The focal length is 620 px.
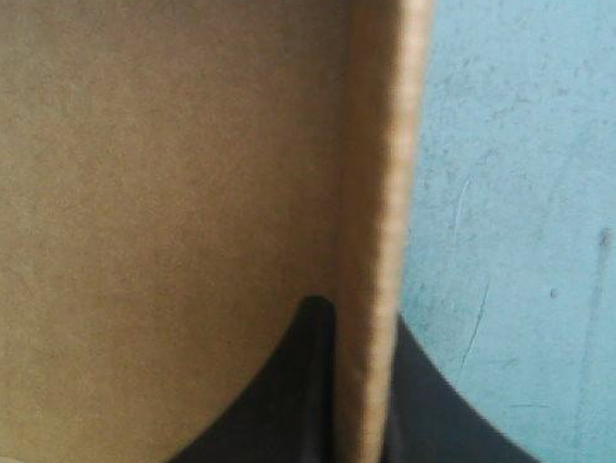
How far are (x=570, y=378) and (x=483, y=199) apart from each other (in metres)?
0.093

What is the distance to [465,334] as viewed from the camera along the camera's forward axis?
303mm

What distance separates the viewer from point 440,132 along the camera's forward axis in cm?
30.7

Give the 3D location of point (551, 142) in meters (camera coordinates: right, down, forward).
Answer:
(0.122, -0.044, 0.304)

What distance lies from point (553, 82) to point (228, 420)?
0.919 feet

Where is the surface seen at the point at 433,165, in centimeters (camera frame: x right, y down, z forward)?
(6.3, -3.3, 30.6)

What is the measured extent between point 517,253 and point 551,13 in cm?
12.5

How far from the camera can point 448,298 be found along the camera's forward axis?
0.303 m

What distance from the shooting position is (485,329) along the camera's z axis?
30.2 centimetres

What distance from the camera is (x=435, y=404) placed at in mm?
83

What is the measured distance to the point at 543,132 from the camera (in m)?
0.305

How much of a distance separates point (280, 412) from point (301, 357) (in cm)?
1.5

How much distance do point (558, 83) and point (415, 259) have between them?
0.115 m

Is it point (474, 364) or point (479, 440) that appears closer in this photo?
point (479, 440)

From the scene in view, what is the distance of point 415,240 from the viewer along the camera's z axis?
305 millimetres

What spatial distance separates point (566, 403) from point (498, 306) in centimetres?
5.4

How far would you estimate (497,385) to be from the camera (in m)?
0.301

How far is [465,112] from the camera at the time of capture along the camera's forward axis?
30.7 centimetres

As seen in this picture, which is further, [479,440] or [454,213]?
[454,213]

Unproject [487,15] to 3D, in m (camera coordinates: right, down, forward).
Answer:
(0.092, -0.111, 0.308)

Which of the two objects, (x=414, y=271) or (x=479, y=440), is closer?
(x=479, y=440)
